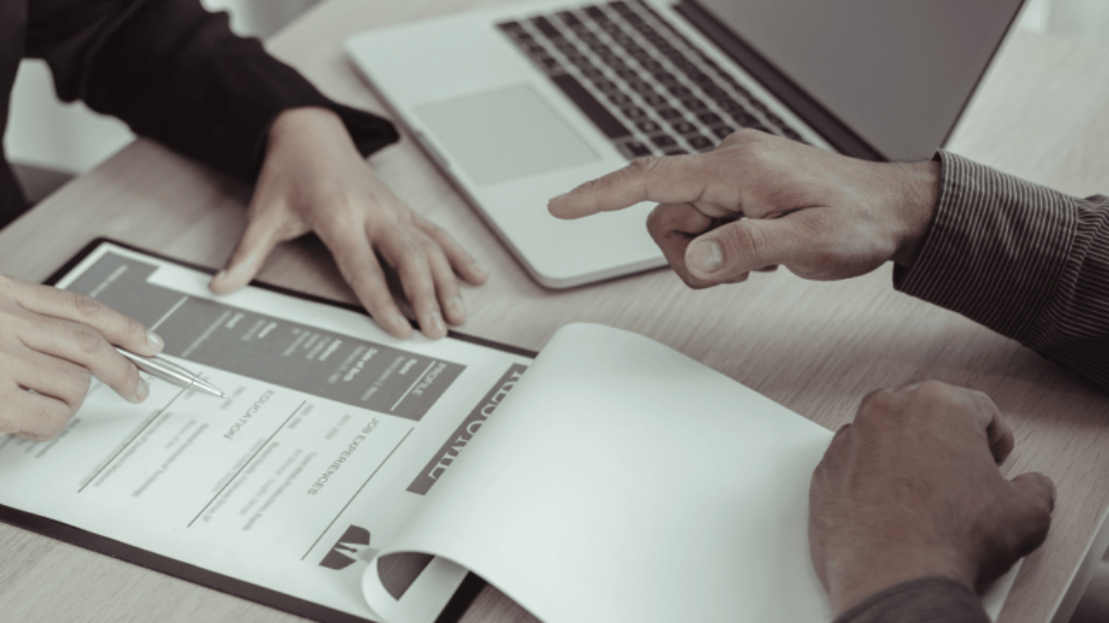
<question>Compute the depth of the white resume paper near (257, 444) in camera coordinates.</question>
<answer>63.6 cm</answer>
